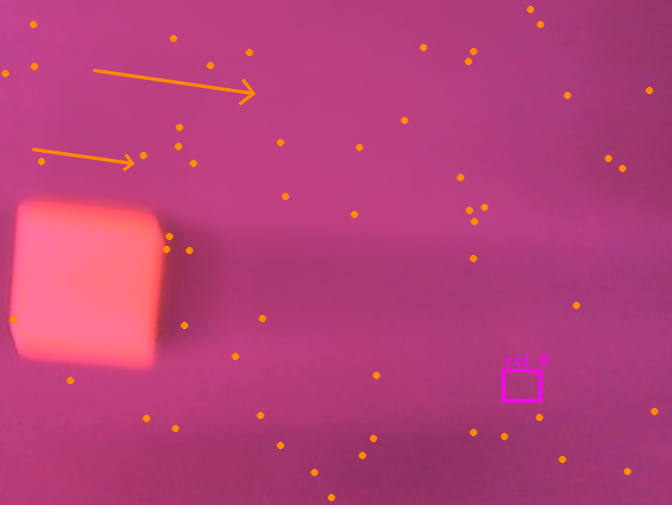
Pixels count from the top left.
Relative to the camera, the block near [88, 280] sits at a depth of 292 millimeters.
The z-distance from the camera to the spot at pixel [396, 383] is 382 millimeters.
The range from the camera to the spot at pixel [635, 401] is 409 millimeters.
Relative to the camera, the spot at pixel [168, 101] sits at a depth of 346 millimeters.
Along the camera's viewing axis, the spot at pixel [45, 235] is 286 millimeters out.
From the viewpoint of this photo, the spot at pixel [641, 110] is 392 millimeters away.
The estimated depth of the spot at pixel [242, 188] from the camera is 357 millimeters.
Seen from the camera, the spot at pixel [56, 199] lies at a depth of 340 millimeters.
